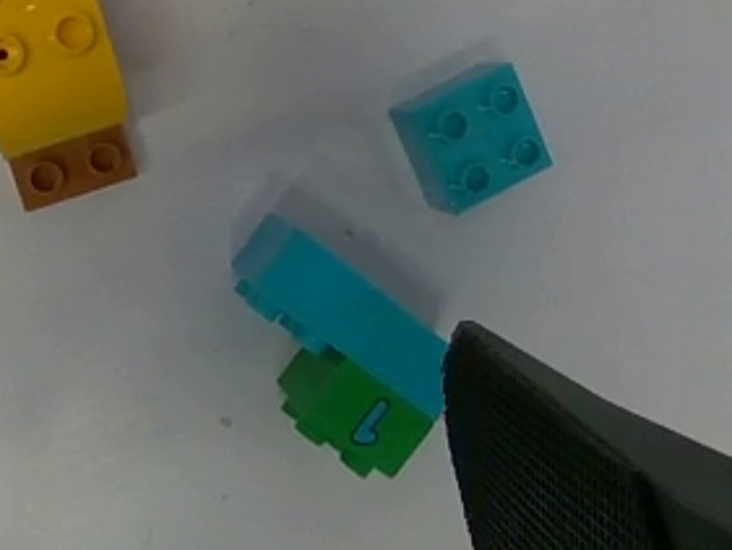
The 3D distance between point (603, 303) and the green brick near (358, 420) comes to 94 mm.
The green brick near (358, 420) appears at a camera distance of 274 mm.
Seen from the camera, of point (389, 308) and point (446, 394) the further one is point (389, 308).
